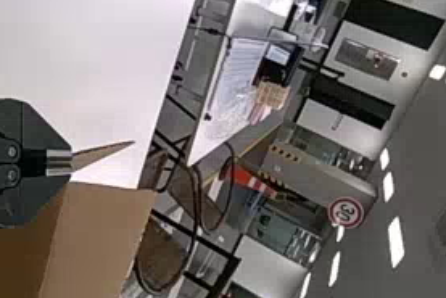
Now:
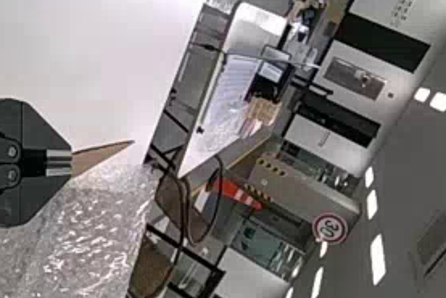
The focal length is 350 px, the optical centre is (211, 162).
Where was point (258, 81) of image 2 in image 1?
[265, 65]
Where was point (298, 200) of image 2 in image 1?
[313, 185]
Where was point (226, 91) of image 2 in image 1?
[232, 75]
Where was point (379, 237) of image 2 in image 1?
[396, 219]
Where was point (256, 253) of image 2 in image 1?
[272, 240]
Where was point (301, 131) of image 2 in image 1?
[314, 115]
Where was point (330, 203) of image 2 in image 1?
[346, 187]
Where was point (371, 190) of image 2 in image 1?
[387, 173]
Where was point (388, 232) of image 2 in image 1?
[406, 214]
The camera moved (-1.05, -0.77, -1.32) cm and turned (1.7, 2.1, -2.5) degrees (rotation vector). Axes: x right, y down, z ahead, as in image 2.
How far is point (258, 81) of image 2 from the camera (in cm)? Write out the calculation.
Match in image 1: (265, 65)
Lens distortion: small
Without the rotation = (265, 65) rotated by (-1.7, -2.1, 2.5) degrees = (255, 79)
Parallax in x = 255 − 258 = -3 px, too small to triangulate
Estimated depth ≈ 151.4 cm
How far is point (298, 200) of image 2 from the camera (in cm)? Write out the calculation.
Match in image 1: (313, 185)
Lens distortion: small
Without the rotation = (313, 185) rotated by (-1.7, -2.1, 2.5) degrees = (298, 199)
Parallax in y = 199 − 200 = -1 px, too small to triangulate
Estimated depth ≈ 811.0 cm
